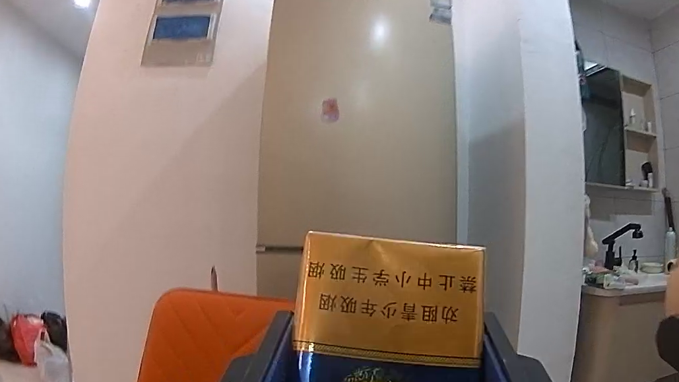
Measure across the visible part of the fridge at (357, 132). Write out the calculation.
True span ≈ 50.8 cm
Opposite edges: (261, 130), (456, 135)
Span in the image = √((456 - 261)² + (135 - 130)²) = 195 px
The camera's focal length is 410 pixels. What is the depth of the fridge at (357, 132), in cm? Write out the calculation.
Depth = focal length × true span / span in the image = 410 × 50.8 / 195 = 106.8 cm
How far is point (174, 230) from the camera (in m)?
1.383
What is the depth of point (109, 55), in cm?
133.1
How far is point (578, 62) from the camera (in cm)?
130.0
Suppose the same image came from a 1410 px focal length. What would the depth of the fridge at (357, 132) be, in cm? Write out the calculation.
Depth = focal length × true span / span in the image = 1410 × 50.8 / 195 = 367.3 cm
